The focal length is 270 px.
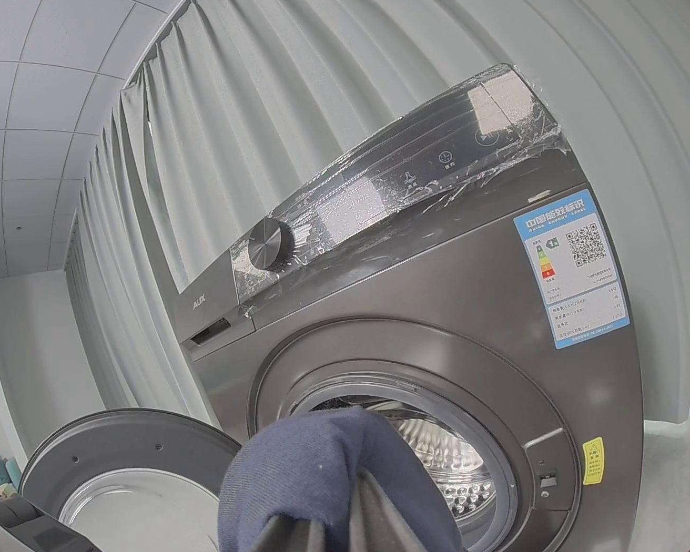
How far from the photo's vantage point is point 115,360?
1.923 metres

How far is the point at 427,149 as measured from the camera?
0.733 ft

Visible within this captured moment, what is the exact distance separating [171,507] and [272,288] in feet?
1.129

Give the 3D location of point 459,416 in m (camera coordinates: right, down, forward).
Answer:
(0.113, 0.132, 0.231)

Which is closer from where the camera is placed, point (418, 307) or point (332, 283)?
point (418, 307)

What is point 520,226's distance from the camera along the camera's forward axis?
196 mm

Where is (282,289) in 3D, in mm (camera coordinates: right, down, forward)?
(-72, 15, 310)

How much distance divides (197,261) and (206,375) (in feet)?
3.177

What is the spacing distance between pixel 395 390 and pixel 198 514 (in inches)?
13.16

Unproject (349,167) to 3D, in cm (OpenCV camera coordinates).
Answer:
(0.5, -10.7, 26.6)

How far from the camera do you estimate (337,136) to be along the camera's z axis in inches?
36.37

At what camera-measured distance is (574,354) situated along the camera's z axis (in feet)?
0.585

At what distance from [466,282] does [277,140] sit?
3.481ft

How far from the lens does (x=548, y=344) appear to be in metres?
0.189

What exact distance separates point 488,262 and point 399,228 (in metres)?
0.079

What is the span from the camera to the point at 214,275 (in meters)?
0.381

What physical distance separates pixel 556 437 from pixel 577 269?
5.93 inches

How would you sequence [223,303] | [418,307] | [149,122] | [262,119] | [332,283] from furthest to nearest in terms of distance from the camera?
1. [149,122]
2. [262,119]
3. [223,303]
4. [332,283]
5. [418,307]

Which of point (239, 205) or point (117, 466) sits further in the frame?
point (239, 205)

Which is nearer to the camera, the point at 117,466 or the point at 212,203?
the point at 117,466

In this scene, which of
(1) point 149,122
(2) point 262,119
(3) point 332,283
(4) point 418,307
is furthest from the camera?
(1) point 149,122

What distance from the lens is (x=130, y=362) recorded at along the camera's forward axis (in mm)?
1727

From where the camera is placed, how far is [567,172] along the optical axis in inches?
6.84
